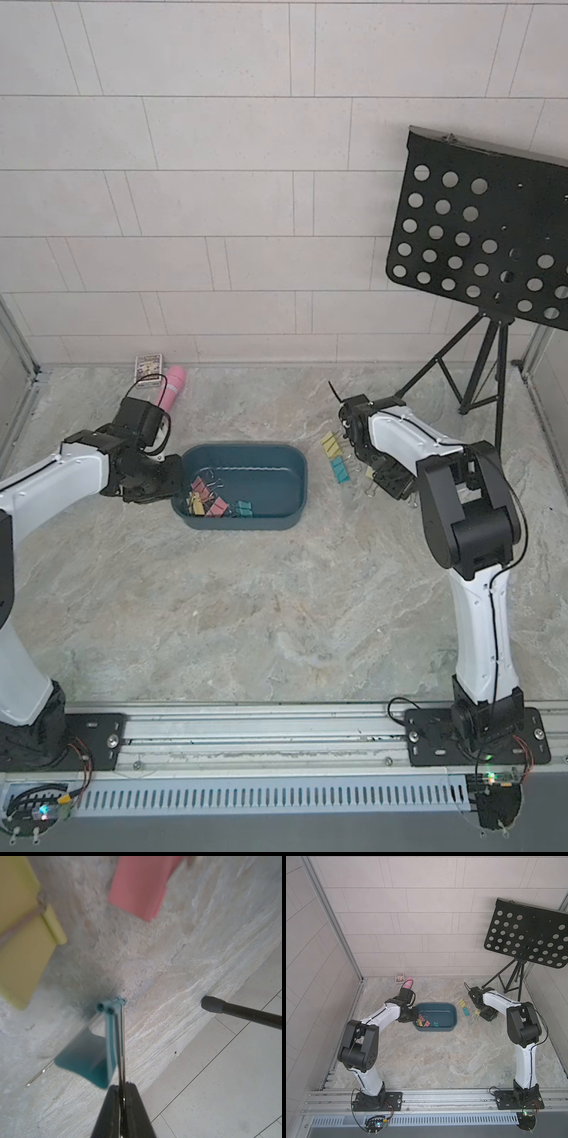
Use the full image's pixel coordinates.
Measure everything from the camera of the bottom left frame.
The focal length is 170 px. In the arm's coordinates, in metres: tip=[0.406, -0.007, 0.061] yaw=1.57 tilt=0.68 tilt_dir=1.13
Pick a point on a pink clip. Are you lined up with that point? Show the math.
Pink clip: pixel (144, 876)
Spot straight below the gripper: (85, 1032)
Error right in the image ≈ 0.028 m
Error up in the image ≈ 0.089 m
Image right, in the arm's axes = (cos(yaw), sin(yaw)) = (cos(1.57), sin(1.57)) = (0.001, 1.000)
Image up, in the arm's axes = (-sin(yaw), cos(yaw)) = (-1.000, 0.001)
Move = error right × image right + error up × image up = 0.028 × (0.001, 1.000) + 0.089 × (-1.000, 0.001) = (-0.089, 0.028) m
Goal = tip + move = (0.406, -0.007) + (-0.089, 0.028) = (0.317, 0.021) m
Distance to move = √((-0.089)² + 0.028²) = 0.093 m
Lined up (within 0.02 m)? 0.093 ≥ 0.02, so no
